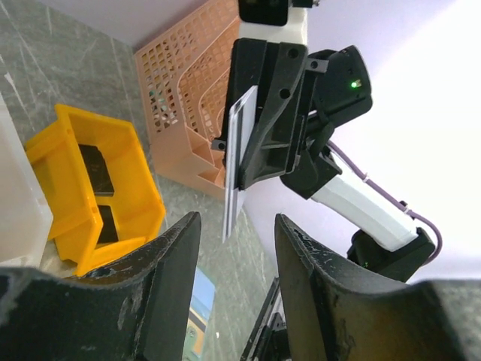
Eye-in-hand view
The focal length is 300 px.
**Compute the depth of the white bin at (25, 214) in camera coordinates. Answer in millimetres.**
246 mm

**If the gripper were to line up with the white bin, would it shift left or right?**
Left

